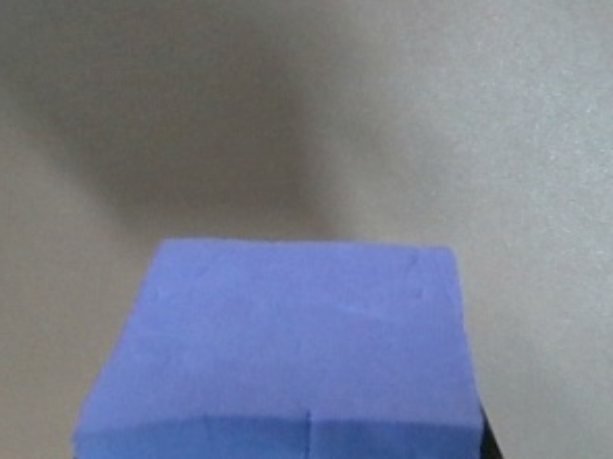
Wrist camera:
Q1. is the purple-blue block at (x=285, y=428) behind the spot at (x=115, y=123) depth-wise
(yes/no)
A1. No

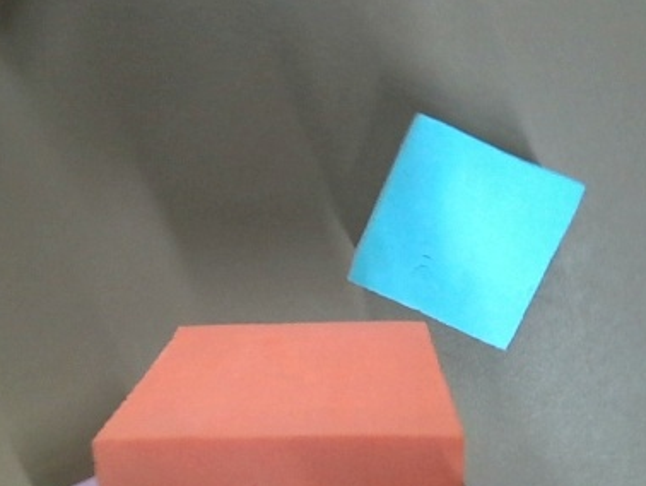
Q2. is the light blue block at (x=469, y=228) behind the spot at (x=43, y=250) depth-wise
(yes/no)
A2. No

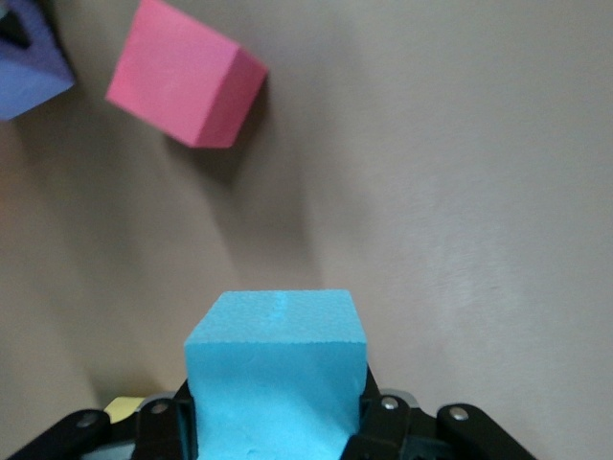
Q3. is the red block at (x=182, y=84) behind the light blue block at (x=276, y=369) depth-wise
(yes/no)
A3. Yes

